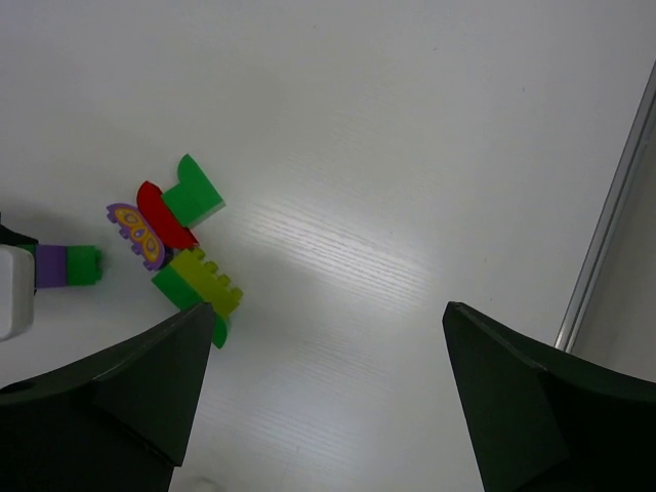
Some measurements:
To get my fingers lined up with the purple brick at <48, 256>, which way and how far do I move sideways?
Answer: 20.6 cm left
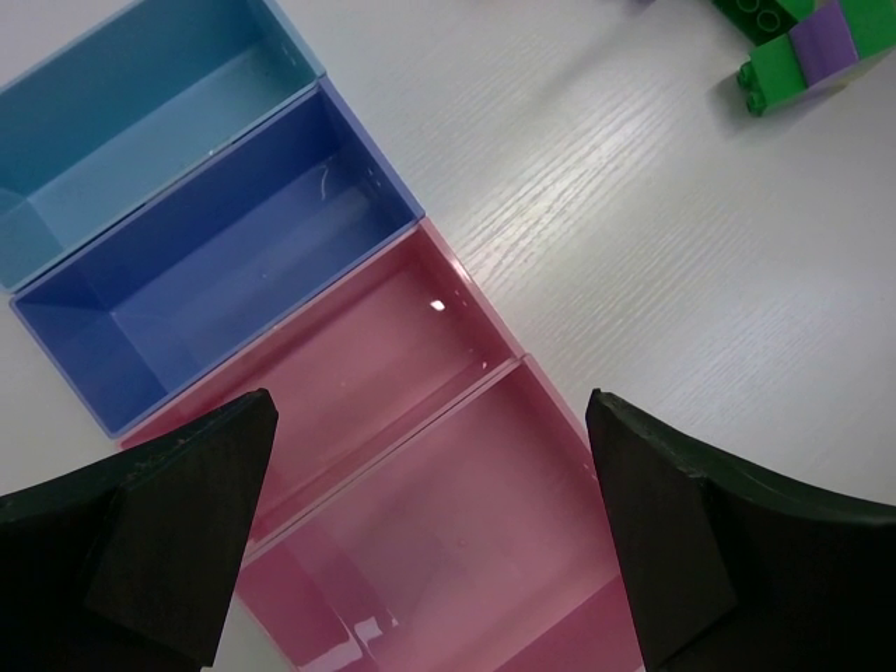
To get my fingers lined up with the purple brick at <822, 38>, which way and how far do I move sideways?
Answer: 19.3 cm right
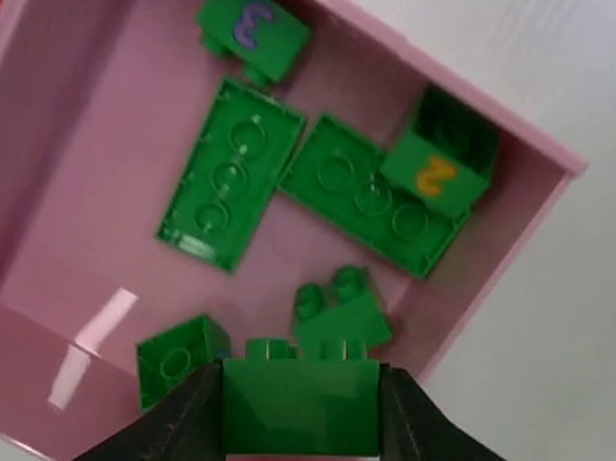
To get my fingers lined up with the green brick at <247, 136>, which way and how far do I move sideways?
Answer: 2.3 cm left
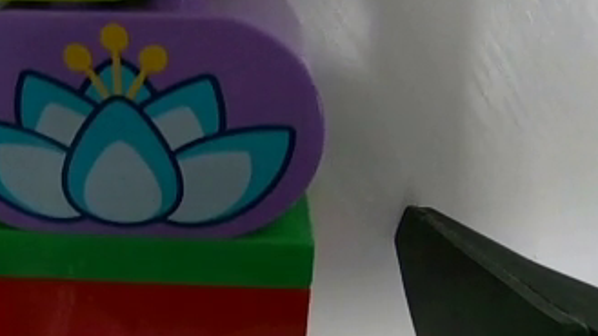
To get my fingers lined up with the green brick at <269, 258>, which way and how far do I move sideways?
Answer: 1.5 cm right
